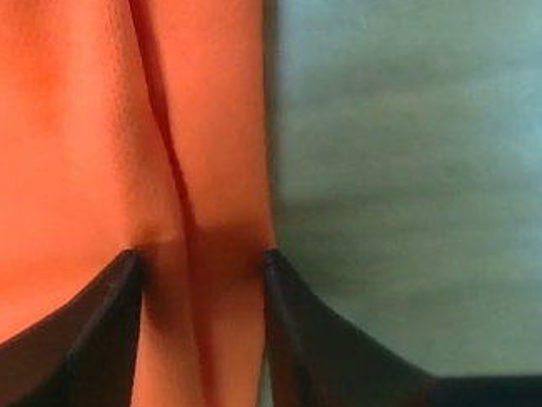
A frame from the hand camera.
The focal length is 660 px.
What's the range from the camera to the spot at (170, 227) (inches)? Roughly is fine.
It's 6 in away.
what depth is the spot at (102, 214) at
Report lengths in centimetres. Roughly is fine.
That's 15 cm.
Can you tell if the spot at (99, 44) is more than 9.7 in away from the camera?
no
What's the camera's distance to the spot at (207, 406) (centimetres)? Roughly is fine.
I'd say 17 cm.
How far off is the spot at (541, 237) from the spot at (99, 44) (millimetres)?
That's roughly 100 mm.
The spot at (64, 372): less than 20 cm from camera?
yes
